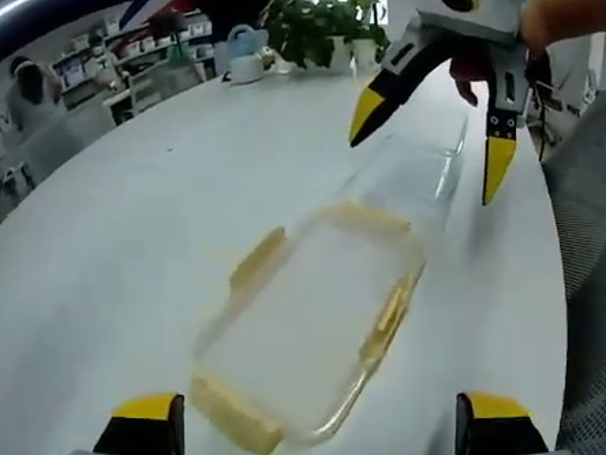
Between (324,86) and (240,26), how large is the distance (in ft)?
1.291

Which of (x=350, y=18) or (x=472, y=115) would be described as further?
(x=350, y=18)

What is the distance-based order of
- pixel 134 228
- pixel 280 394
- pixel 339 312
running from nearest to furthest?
1. pixel 280 394
2. pixel 339 312
3. pixel 134 228

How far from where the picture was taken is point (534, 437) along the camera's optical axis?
48 millimetres

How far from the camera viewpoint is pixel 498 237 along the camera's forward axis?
0.219 m

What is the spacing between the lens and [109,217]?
1.160 feet

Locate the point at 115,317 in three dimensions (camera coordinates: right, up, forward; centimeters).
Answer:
(-17.3, -7.4, 21.4)

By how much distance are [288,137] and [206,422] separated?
0.388 m

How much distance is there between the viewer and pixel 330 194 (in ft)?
0.972

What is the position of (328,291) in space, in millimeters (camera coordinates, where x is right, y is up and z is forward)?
(18, -46, 203)

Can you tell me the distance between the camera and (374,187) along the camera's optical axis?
0.971ft

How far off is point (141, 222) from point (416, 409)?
13.61 inches

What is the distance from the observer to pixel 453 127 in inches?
16.23

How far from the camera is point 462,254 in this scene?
21.1 cm

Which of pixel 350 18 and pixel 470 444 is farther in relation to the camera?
pixel 350 18

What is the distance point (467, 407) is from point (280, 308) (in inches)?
5.61

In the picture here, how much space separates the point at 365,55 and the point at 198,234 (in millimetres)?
744

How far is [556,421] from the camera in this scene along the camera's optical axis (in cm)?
9.3

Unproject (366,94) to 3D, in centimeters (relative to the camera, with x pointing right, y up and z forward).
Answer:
(4.8, 10.7, 21.2)

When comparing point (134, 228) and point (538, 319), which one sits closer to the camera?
point (538, 319)

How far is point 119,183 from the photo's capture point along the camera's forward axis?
17.37 inches

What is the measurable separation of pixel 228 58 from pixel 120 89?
2.066m

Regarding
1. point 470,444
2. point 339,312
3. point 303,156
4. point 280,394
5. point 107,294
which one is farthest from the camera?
point 303,156
